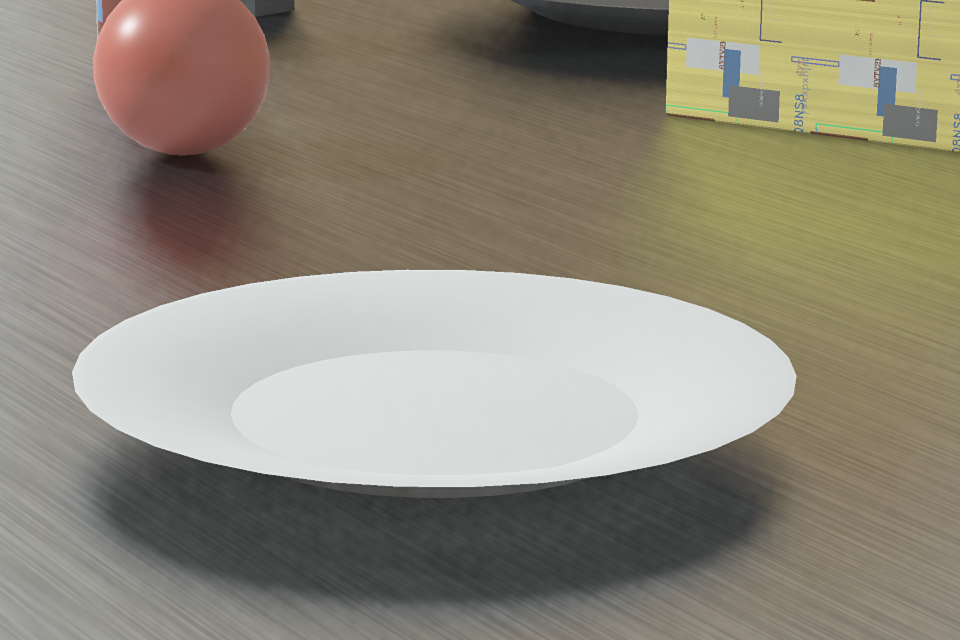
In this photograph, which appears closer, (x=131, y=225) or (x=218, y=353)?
(x=218, y=353)

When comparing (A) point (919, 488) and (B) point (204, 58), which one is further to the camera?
(B) point (204, 58)

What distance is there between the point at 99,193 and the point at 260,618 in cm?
40.0

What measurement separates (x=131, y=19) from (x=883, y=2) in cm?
29.0

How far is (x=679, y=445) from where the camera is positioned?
66.2cm

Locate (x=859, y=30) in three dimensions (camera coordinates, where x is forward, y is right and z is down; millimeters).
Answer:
(1052, 148, -113)

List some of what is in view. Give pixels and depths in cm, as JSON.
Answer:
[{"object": "plate", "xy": [434, 380], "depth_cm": 74.4}]

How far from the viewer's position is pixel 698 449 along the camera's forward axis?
65.1 centimetres

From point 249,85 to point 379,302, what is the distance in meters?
0.236

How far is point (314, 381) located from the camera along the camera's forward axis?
2.433 ft

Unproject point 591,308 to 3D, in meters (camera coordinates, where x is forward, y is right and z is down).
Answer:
(0.781, 0.032, -0.003)

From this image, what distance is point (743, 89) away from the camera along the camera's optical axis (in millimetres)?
1083

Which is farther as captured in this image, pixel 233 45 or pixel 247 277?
pixel 233 45

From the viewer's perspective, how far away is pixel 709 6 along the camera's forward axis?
108.2 centimetres

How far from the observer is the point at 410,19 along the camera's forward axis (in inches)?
51.74

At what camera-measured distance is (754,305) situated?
2.736ft

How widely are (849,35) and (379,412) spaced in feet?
1.322

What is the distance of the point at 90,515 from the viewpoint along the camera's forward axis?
2.135 ft
